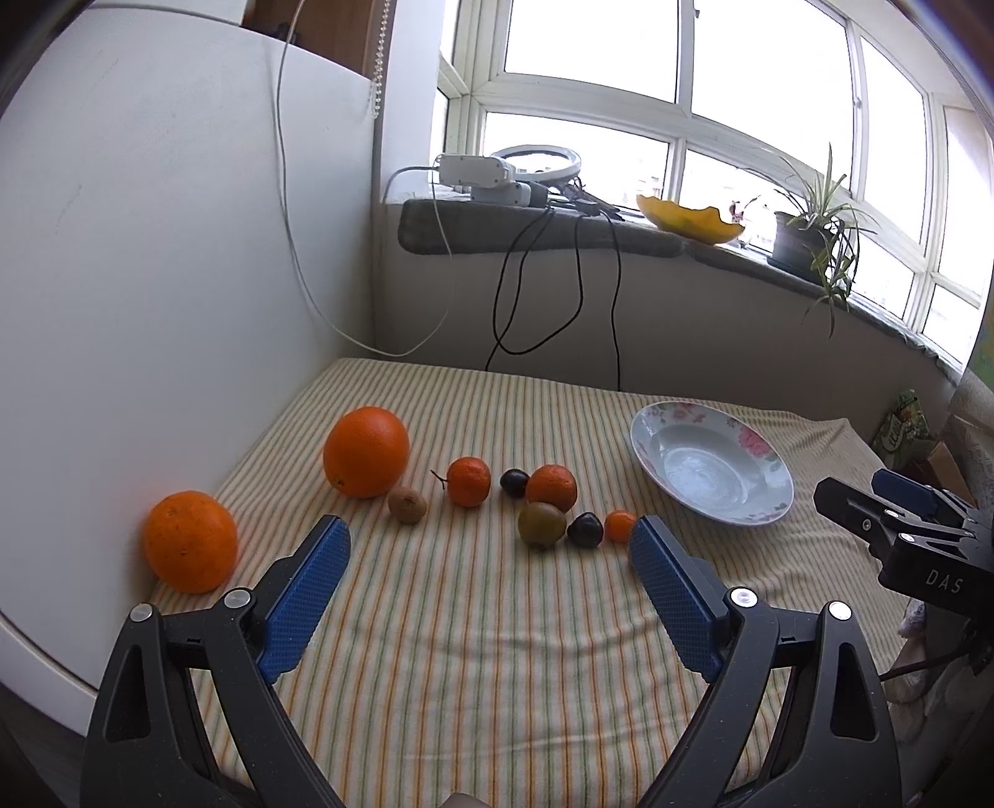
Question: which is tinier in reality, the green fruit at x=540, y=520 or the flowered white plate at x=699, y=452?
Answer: the green fruit

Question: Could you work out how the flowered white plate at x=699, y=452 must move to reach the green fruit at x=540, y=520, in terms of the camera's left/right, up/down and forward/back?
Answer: left: 18.0 centimeters, down: 3.2 centimeters, back: 9.9 centimeters

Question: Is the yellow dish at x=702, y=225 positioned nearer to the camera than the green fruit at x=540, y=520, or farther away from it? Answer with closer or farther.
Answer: farther

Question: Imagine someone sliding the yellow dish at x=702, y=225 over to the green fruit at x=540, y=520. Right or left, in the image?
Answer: left

